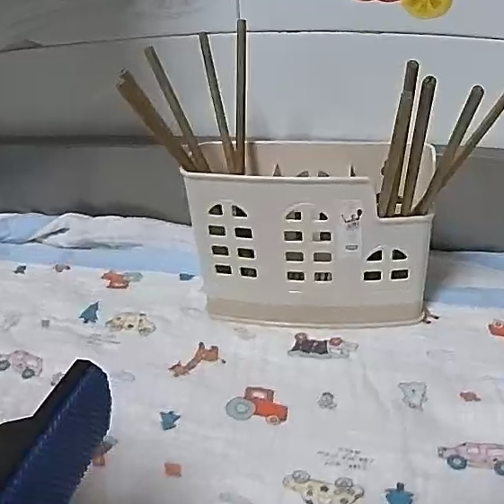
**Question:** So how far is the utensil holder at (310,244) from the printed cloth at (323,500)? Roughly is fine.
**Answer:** 193mm

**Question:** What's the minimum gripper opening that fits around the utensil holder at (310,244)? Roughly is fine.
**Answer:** 187mm

